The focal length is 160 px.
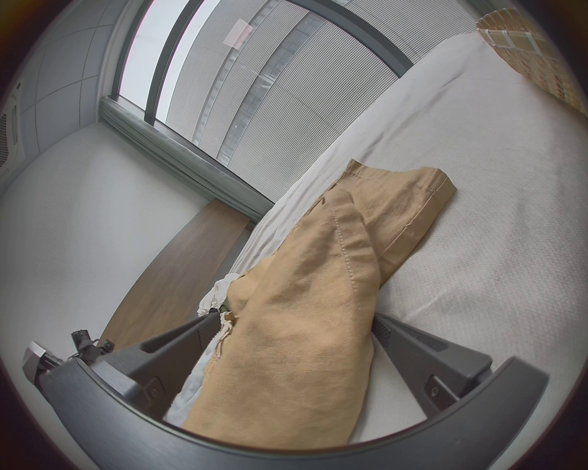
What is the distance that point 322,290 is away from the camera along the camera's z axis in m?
0.101

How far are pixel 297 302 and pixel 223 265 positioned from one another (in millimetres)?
1106

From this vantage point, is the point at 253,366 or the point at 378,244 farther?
the point at 378,244

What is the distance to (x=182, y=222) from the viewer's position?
108.5 centimetres

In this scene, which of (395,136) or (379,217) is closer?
(379,217)

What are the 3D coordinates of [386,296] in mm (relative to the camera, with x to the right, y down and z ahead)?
(71, 47, 105)

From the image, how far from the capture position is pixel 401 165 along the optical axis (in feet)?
0.577

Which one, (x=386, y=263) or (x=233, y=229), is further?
(x=233, y=229)

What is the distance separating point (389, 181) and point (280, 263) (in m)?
0.166

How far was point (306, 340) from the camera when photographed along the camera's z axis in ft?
0.276

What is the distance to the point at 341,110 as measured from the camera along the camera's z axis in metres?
0.852

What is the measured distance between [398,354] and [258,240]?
30.60 inches

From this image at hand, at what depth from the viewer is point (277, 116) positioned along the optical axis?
969mm

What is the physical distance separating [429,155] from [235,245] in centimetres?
126.0

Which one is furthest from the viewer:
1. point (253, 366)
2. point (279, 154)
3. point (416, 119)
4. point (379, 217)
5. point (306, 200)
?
point (279, 154)

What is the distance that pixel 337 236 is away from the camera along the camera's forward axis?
0.115m

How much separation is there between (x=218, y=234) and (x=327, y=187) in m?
1.055

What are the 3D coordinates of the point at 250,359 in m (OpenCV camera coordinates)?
(-0.029, 0.084, 0.088)

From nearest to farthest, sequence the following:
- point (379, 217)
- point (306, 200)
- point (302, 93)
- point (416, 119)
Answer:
point (379, 217)
point (416, 119)
point (306, 200)
point (302, 93)

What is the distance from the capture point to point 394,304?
96mm

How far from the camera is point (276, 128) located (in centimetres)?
102.8

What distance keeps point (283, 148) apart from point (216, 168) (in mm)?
581

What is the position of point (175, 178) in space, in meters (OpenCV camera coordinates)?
(-1.107, -0.529, 1.220)
